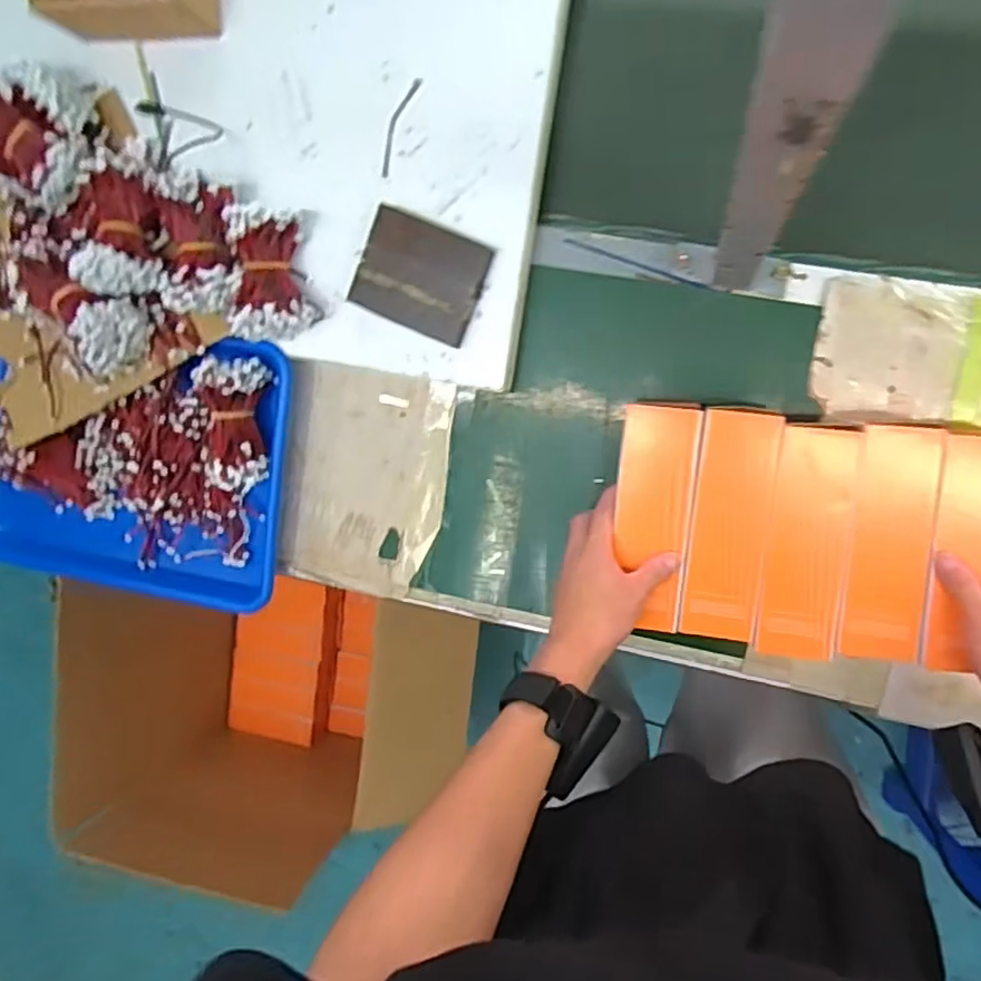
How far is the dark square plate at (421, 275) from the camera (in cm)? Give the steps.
Opposite edges: (363, 250), (479, 300)
Physical span ≈ 10.2 cm
Span in pixels = √((479 - 363)² + (300 - 250)²) = 126 px
Focal length ≈ 690 px
Distance from the camera = focal length × physical span / span in pixels = 690 × 10.2 / 126 = 55.9 cm
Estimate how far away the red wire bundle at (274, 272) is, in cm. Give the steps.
Opposite edges: (274, 212), (274, 341)
Physical span ≈ 10.4 cm
Span in pixels = 341 - 212 = 129 px
Distance from the camera = focal length × physical span / span in pixels = 690 × 10.4 / 129 = 55.6 cm
